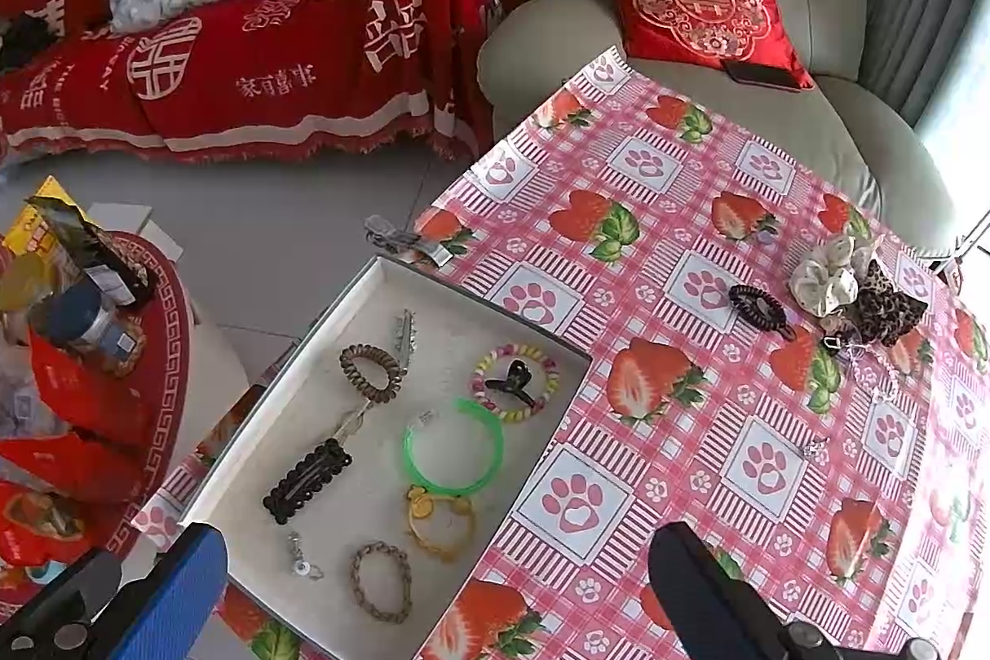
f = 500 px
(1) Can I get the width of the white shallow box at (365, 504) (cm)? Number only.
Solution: 21.3
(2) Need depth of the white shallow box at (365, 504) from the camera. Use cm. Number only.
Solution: 37.9
